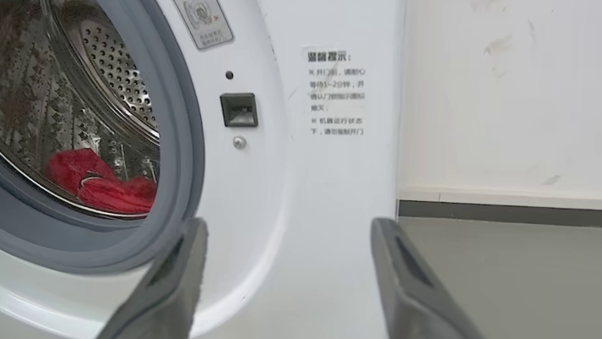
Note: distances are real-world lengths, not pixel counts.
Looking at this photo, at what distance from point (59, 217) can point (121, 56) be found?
364 millimetres

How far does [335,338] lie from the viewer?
0.330m

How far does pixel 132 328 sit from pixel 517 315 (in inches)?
30.05

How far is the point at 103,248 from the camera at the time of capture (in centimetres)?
37.5

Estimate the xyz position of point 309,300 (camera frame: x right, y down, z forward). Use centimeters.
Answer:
(0.6, 10.1, 31.5)

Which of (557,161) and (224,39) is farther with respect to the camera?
(557,161)

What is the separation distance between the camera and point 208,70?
10.37 inches

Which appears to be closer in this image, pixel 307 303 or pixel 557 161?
pixel 307 303

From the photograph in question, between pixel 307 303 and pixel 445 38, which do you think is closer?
pixel 307 303

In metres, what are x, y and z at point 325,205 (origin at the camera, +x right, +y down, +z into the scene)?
(0.015, 0.023, 0.268)

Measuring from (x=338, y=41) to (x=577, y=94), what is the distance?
0.707 m

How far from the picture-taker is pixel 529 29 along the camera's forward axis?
2.367ft

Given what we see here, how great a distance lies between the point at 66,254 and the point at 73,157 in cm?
30.8

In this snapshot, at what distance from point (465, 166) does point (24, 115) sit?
31.53 inches

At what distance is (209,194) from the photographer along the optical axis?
312mm

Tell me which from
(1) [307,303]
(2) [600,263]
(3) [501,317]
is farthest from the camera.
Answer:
(2) [600,263]

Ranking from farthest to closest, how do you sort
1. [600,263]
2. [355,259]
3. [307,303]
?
[600,263] > [307,303] > [355,259]

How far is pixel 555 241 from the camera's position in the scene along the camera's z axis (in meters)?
0.838

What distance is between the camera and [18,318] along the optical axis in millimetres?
434

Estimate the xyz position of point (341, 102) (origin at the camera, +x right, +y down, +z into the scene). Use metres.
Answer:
(0.022, -0.036, 0.233)

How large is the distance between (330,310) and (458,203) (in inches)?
26.78

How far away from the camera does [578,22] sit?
69.8 centimetres

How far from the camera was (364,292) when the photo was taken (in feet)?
0.977
